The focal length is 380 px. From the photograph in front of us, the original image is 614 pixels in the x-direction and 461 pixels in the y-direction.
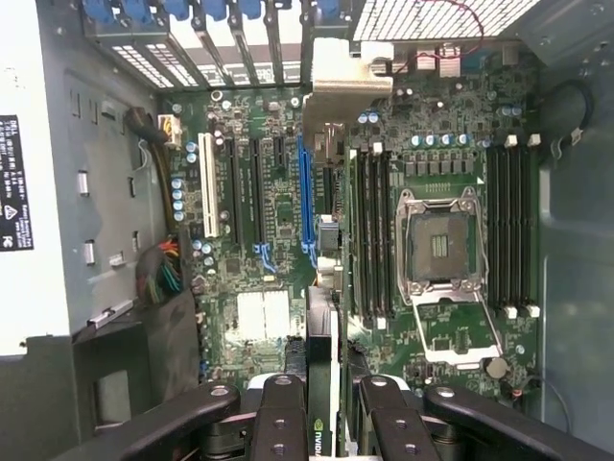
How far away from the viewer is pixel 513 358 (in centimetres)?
34.6

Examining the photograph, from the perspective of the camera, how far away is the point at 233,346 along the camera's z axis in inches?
13.28

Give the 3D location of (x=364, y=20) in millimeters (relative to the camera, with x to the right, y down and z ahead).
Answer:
(39, -143, 251)

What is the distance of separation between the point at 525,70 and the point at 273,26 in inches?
9.29

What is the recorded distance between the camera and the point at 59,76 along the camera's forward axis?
188 millimetres

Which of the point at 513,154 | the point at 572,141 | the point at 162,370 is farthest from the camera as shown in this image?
the point at 513,154

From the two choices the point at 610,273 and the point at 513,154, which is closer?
the point at 610,273

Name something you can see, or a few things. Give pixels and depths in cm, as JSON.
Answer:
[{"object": "gpu", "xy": [320, 331], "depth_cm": 13.5}, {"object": "open processor socket", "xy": [441, 250], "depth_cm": 33.4}]

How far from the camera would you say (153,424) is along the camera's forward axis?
0.082 meters

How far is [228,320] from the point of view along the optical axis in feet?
1.100

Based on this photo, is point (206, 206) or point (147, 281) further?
point (206, 206)

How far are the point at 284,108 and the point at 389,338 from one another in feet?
0.734

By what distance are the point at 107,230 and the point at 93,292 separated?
4.0cm

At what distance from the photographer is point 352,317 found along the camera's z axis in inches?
13.18

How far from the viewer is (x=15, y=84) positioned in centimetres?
17.6

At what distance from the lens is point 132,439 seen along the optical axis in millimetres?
76

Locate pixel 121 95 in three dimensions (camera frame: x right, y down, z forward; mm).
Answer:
(-127, -95, 256)

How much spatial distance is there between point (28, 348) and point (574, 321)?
371 mm
